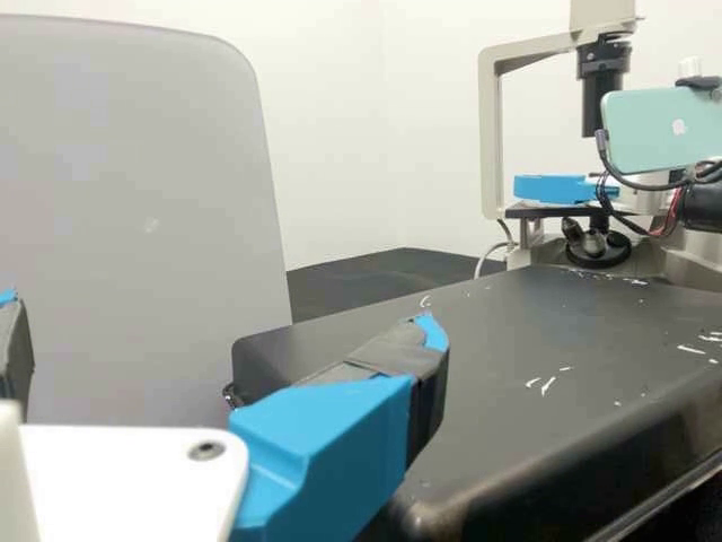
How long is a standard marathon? A standard marathon is about 42.2 kilometres long.
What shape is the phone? It is a flat rectangle with rounded corners.
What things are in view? There is a microscope-like instrument, a mint green phone, cables, a black surface, a grey panel and blue gripper parts.
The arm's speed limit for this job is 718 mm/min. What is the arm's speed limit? 718 mm/min.
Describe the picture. A blue and white gripper reaches over a black surface toward a microscope-like instrument with a phone mounted beside it, with a grey panel on the left.
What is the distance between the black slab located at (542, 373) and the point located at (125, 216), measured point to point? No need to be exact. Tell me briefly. About 12 in, straight-line.
